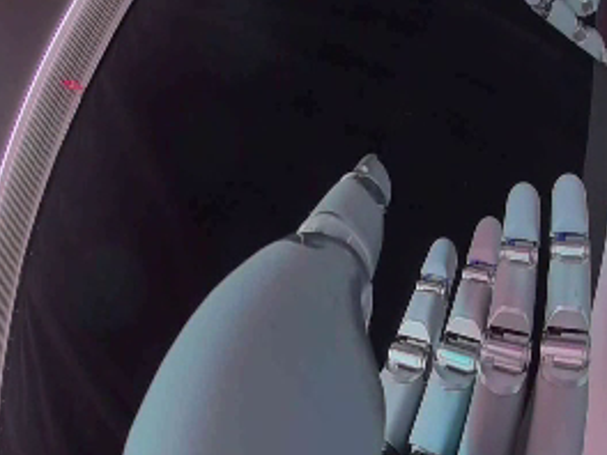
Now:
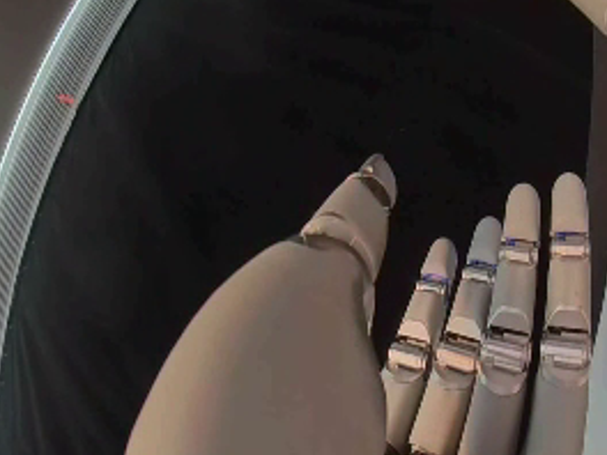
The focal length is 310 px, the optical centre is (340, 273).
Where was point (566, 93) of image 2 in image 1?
[568, 81]
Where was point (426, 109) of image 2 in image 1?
[430, 94]
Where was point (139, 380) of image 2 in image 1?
[147, 361]
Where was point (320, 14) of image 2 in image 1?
[325, 1]
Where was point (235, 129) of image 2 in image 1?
[242, 114]
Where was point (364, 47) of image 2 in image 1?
[369, 33]
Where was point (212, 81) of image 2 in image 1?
[218, 66]
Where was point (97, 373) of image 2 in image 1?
[105, 355]
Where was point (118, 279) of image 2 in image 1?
[125, 262]
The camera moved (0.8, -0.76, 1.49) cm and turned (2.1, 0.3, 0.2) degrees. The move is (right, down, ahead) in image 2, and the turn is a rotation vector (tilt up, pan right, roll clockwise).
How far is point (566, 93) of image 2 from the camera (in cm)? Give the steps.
Match in image 1: (568, 81)
Lens distortion: too large to triangulate
Depth by eye ≈ 52.1 cm
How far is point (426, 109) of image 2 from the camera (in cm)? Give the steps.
Match in image 1: (430, 94)
Lens distortion: too large to triangulate
Depth by eye ≈ 57.7 cm
